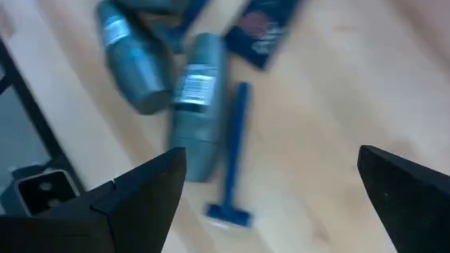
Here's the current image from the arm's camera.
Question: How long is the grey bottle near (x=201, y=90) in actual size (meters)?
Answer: 0.110 m

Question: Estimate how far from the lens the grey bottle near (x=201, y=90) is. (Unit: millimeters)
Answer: 185 mm

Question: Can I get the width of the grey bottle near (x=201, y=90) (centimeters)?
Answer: 3.6 cm

